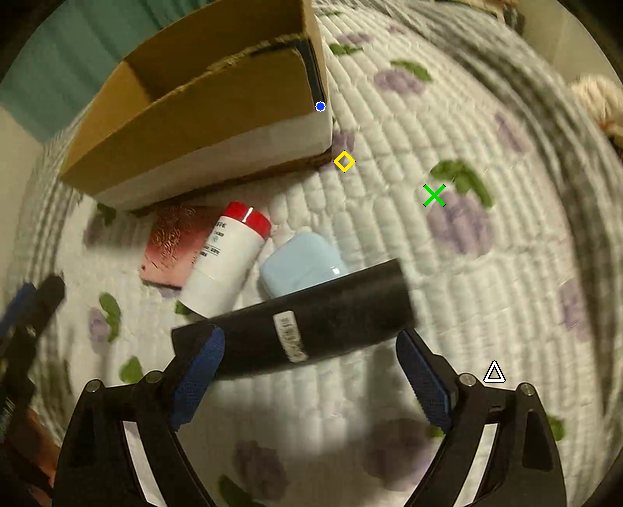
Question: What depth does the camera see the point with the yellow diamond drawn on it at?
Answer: Around 167 mm.

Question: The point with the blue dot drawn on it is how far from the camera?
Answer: Around 115 mm.

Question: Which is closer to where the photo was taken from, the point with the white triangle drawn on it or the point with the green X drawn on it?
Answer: The point with the white triangle drawn on it.

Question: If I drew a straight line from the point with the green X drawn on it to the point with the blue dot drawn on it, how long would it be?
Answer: Around 90 mm.

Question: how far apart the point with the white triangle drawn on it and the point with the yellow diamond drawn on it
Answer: Around 175 mm.

